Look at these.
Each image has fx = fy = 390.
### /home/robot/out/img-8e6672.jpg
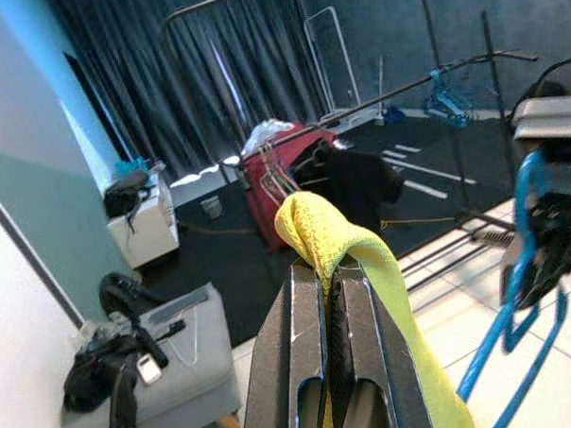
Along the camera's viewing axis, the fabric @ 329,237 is 95 millimetres out.
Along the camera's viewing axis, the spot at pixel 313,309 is 79 millimetres out.
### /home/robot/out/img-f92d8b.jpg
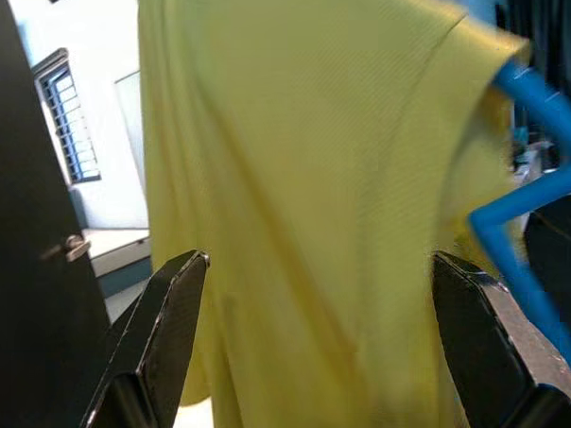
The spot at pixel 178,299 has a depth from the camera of 87 millimetres.
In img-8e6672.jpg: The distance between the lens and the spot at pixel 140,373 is 1116 millimetres.
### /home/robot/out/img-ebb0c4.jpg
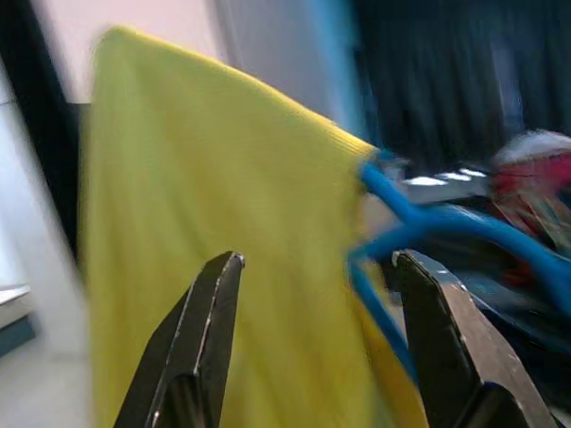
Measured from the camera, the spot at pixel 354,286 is 110 millimetres away.
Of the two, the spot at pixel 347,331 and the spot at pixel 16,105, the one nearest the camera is the spot at pixel 347,331.
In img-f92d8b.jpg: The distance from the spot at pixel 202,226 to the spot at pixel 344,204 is 73 millimetres.
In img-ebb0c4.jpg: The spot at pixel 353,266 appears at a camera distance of 111 millimetres.
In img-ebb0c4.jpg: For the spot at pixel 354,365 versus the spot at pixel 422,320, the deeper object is the spot at pixel 354,365.
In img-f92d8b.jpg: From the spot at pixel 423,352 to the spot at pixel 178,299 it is 64 millimetres.
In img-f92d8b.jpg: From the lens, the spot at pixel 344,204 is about 108 millimetres away.
